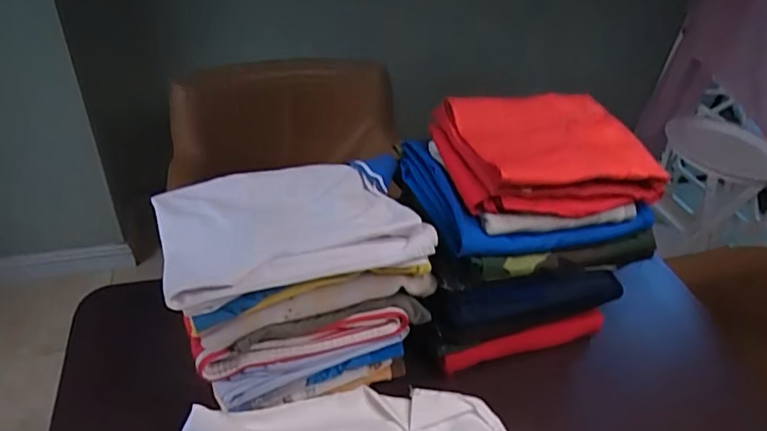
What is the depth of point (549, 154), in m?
0.611
